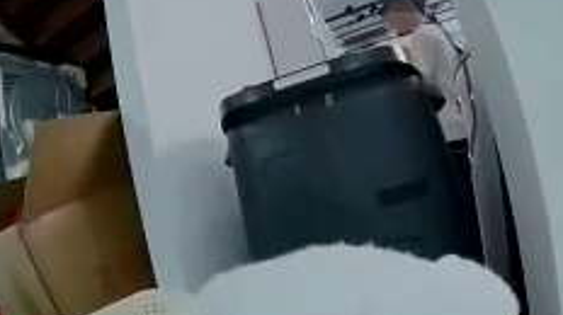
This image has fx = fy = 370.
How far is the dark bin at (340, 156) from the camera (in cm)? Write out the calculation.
True span ≈ 52.1 cm
Edges: (238, 189), (445, 145)
Span in pixels = √((445 - 238)² + (189 - 145)²) = 212 px
Distance from the camera = focal length · true span / span in pixels = 370 · 52.1 / 212 = 90.9 cm
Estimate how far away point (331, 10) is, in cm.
628.3
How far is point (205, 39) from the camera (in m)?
1.357
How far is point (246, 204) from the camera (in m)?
0.960
